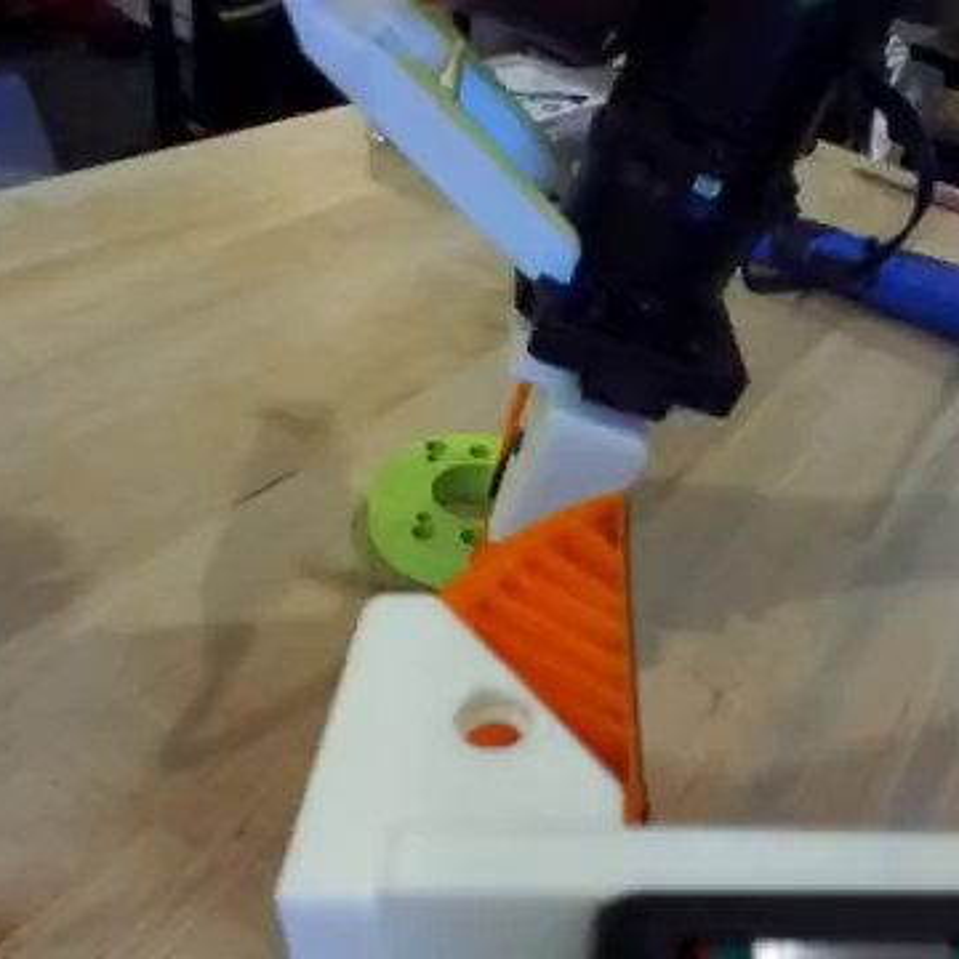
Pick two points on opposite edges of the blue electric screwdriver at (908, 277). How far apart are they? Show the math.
Physical size ≈ 4.3 cm
Opposite edges: (898, 318), (915, 254)
Apparent size = √((915 - 898)² + (318 - 254)²) = 66 px
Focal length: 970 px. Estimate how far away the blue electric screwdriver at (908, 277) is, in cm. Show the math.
Distance from the camera = focal length × physical size / apparent size = 970 × 4.3 / 66 = 63.2 cm
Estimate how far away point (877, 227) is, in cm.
80.0
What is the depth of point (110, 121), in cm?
286.0
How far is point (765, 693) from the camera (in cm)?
37.7
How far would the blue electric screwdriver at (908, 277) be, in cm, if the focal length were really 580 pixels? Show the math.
Distance from the camera = focal length × physical size / apparent size = 580 × 4.3 / 66 = 37.8 cm
